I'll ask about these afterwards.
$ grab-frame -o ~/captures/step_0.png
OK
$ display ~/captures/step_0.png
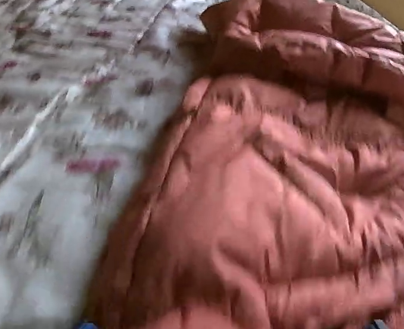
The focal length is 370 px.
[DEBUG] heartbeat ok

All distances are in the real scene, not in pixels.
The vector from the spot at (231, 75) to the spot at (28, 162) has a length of 15.1 cm.
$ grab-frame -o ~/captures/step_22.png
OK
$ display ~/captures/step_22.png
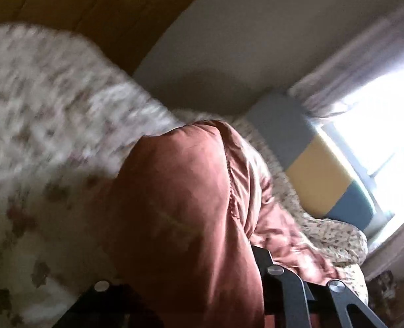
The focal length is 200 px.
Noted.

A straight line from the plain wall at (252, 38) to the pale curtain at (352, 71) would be 71.1 cm long.
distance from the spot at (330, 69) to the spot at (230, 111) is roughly 75.4 cm
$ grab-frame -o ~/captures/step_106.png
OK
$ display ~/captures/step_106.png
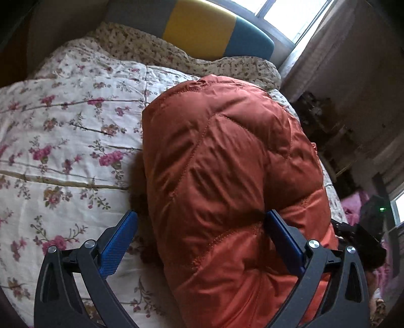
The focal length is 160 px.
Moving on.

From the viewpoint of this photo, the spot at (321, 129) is 122.6 cm away.
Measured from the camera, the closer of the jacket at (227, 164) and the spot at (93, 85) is the jacket at (227, 164).
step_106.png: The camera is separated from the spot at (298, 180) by 10.7 cm.
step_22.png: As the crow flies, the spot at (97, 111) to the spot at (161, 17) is 137.4 cm.
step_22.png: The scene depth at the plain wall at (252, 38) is 122.4 cm.
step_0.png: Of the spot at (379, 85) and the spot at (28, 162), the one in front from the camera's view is the spot at (28, 162).
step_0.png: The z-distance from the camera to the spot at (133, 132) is 22.7 cm.
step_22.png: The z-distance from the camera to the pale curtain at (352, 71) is 91.2 cm.
